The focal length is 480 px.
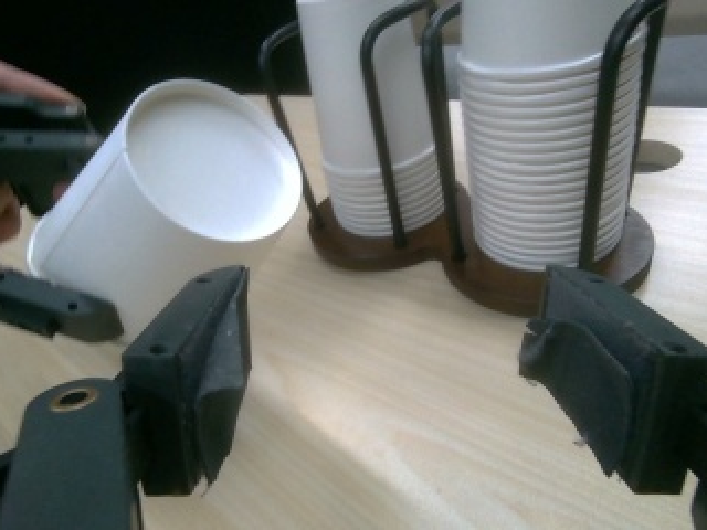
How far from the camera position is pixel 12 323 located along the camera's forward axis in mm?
160

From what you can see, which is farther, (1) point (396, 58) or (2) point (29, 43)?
(2) point (29, 43)

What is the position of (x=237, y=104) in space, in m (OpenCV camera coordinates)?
(-0.036, -0.049, 0.147)

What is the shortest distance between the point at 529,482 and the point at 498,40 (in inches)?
6.53

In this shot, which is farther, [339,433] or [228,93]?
[339,433]

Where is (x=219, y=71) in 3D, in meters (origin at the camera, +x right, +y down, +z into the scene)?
(-0.397, -0.574, 1.419)

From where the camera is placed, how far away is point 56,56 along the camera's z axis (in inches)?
44.38

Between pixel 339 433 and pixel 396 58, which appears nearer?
pixel 339 433

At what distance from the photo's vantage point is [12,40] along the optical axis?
105.8 cm

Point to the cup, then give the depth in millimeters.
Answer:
(173,188), 127 millimeters

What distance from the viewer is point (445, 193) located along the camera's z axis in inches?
9.35

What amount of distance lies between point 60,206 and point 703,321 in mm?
257

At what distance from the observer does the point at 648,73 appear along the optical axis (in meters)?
0.209

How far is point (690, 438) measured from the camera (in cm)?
6.8

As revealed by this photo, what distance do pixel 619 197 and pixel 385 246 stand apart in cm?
12.4

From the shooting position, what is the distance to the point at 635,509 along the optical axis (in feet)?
0.511

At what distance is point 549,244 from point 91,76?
4.283ft

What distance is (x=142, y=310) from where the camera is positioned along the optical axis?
0.155m
